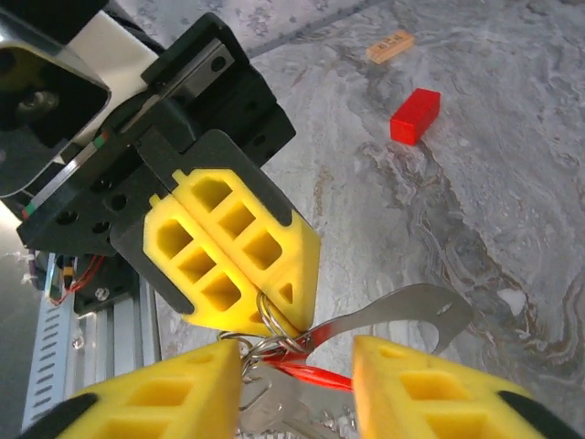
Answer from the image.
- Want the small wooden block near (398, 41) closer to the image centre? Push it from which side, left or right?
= right
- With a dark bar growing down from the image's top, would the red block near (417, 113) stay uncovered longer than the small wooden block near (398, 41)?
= yes
